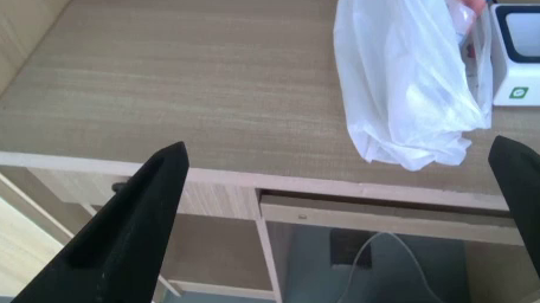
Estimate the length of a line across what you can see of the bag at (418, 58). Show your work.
True size: about 16.4 cm
Edge pixels: (335, 63), (490, 54)
Size in pixels = sqrt((490 - 335)^2 + (63 - 54)^2) = 155 px
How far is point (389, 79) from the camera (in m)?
0.355
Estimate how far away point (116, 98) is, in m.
0.447
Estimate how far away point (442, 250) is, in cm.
106.4
